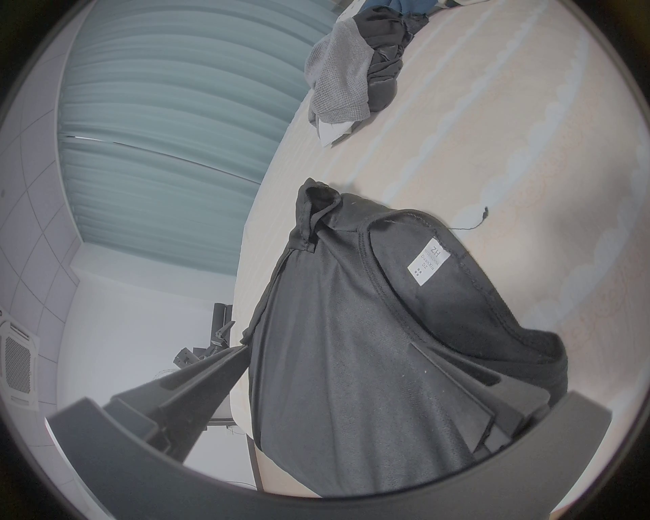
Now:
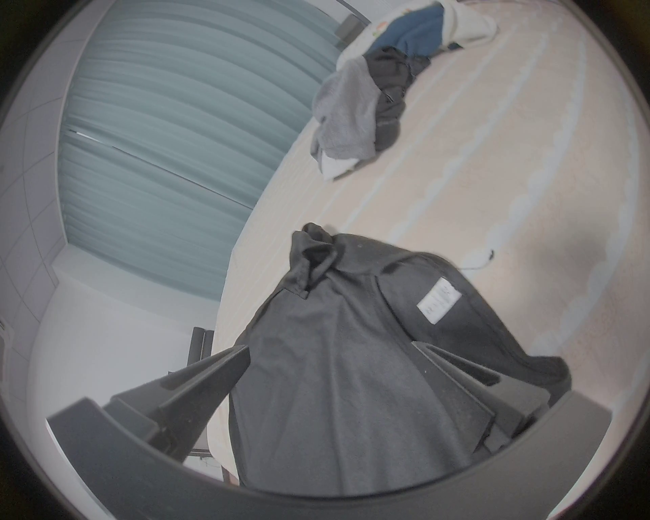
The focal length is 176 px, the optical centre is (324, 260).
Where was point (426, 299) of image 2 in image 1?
[415, 260]
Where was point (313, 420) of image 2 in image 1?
[312, 380]
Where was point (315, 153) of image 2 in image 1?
[313, 121]
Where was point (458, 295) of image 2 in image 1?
[447, 255]
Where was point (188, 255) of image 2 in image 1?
[202, 235]
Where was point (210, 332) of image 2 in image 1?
[230, 307]
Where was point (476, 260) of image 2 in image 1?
[469, 219]
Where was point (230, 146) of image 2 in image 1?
[233, 122]
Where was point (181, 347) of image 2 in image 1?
[203, 323]
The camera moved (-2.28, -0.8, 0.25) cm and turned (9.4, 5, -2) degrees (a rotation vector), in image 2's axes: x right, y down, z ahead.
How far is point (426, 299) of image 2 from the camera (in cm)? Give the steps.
Same point in image 1: (415, 260)
Lens distortion: too large to triangulate
Depth by eye: about 12.5 cm
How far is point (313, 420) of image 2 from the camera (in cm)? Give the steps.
Same point in image 1: (312, 380)
Lens distortion: too large to triangulate
Depth by eye: about 15.7 cm
